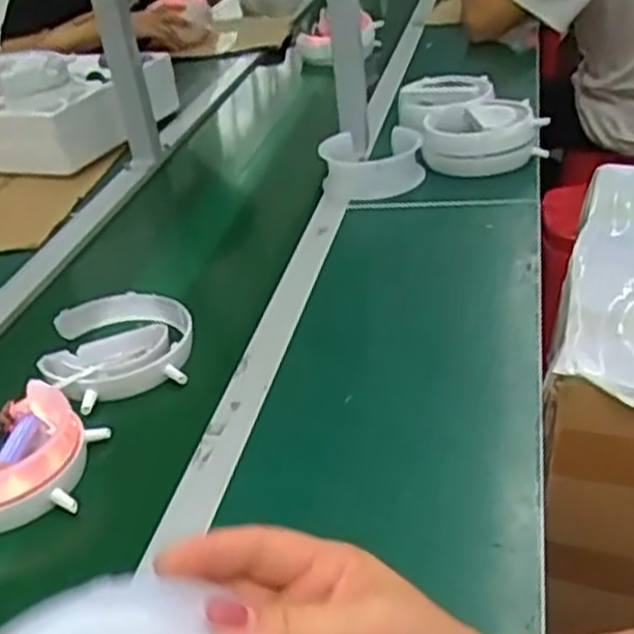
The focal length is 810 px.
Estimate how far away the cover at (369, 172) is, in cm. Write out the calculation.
Opposite edges: (320, 158), (418, 158)
True span ~ 13.7 cm
Apparent span = 418 - 320 = 98 px
Depth = focal length * true span / apparent span = 810 * 13.7 / 98 = 113.2 cm
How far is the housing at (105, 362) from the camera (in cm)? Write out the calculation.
Opposite edges: (38, 361), (188, 360)
True span ~ 15.5 cm
Apparent span = sqrt((188 - 38)**2 + (361 - 360)**2) = 150 px
Depth = focal length * true span / apparent span = 810 * 15.5 / 150 = 83.7 cm
